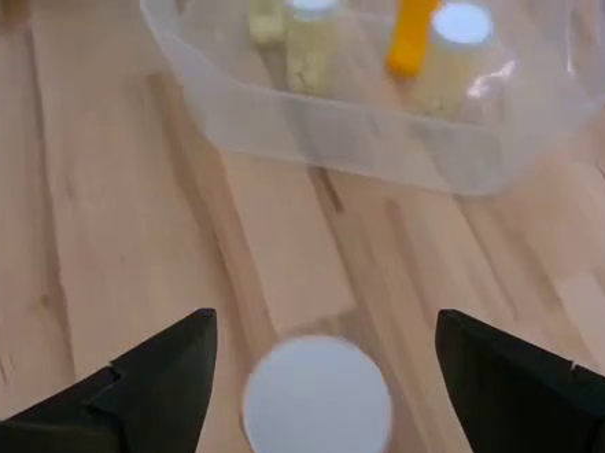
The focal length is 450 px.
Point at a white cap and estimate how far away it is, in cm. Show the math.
Position in the image: (463, 26)
Opposite edges: (432, 24), (493, 24)
Apparent size = 493 - 432 = 61 px
Actual size ≈ 2.8 cm
Distance from the camera = focal length × actual size / apparent size = 450 × 2.8 / 61 = 20.7 cm
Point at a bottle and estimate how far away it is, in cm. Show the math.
Position in the image: (310, 47)
Opposite edges: (286, 48), (334, 48)
Apparent size = 334 - 286 = 48 px
Actual size ≈ 2.6 cm
Distance from the camera = focal length × actual size / apparent size = 450 × 2.6 / 48 = 24.4 cm
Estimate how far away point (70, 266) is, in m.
0.23
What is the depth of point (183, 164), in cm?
25.3
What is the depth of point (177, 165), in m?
0.25
